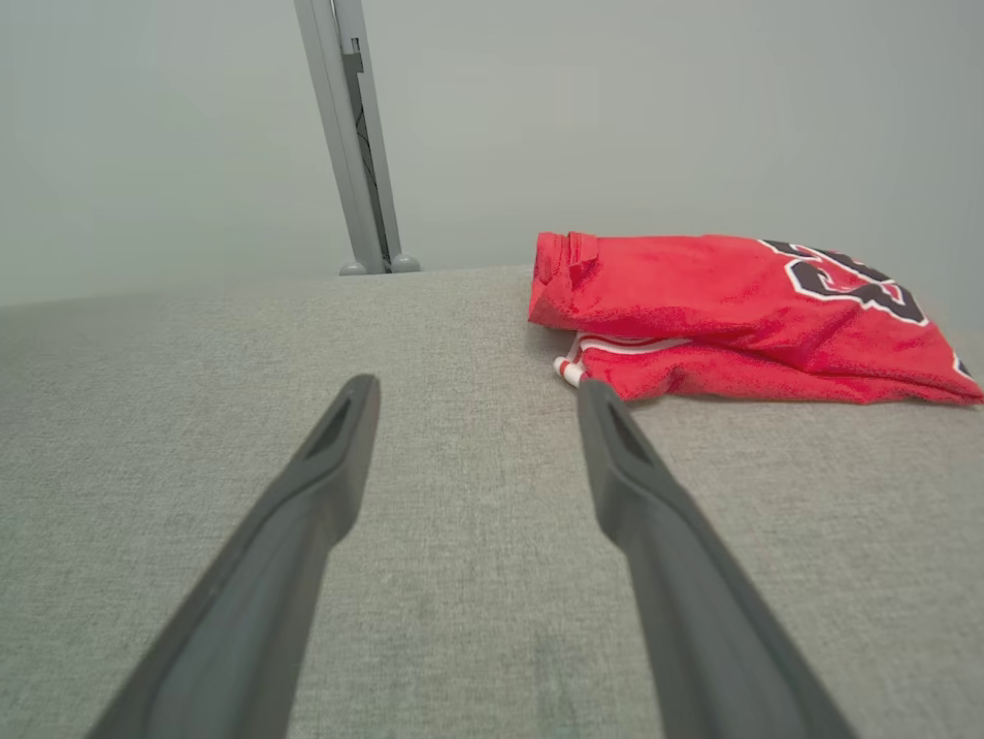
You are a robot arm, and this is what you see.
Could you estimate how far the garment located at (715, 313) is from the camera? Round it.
24 centimetres
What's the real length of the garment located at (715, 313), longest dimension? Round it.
21 centimetres
